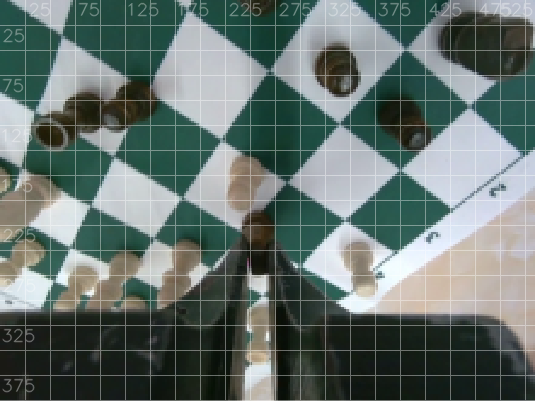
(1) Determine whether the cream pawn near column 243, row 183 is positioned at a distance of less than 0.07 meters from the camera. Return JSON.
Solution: {"value": false}
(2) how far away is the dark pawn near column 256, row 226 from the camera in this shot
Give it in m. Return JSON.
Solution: {"value_m": 0.156}
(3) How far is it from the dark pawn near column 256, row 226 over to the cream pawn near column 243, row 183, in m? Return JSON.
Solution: {"value_m": 0.027}
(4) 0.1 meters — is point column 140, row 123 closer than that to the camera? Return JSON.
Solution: {"value": false}
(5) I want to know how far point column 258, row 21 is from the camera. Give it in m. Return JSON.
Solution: {"value_m": 0.121}
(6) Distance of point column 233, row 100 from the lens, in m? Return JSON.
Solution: {"value_m": 0.138}
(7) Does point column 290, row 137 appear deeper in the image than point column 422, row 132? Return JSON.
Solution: {"value": true}
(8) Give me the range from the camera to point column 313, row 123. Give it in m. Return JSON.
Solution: {"value_m": 0.142}
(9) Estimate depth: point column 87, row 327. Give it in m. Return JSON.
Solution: {"value_m": 0.032}
